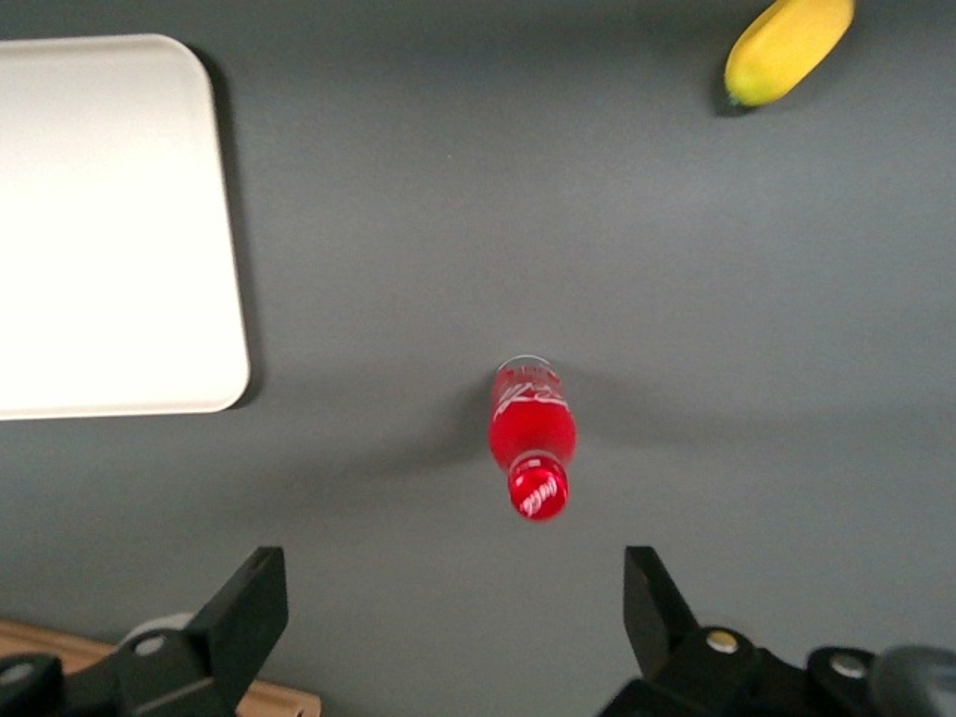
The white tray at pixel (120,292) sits 41.5cm from the camera.
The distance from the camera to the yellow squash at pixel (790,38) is 33.0cm.
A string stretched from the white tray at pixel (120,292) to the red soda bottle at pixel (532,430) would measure 32.4cm.
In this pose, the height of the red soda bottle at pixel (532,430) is 17.7cm.
